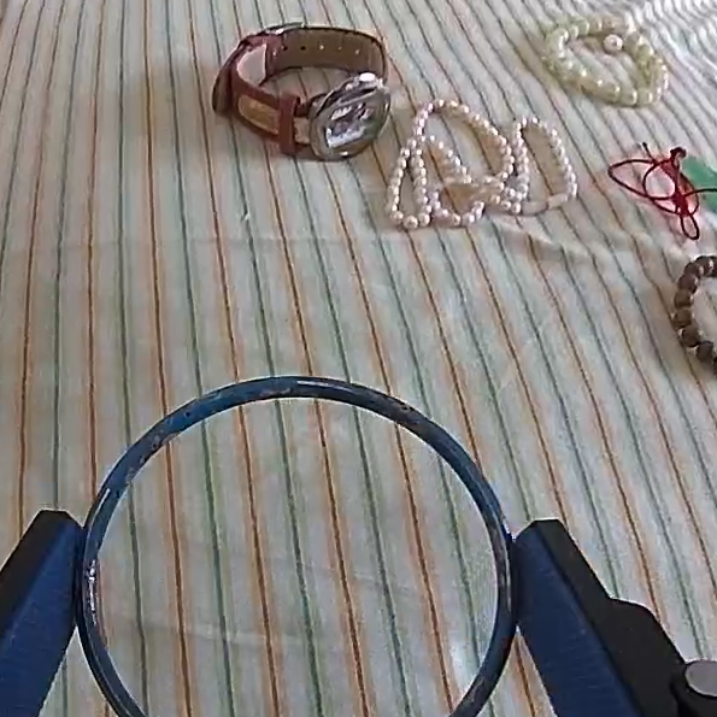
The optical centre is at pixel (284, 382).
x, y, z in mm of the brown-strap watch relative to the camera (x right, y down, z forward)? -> (15, -69, 235)
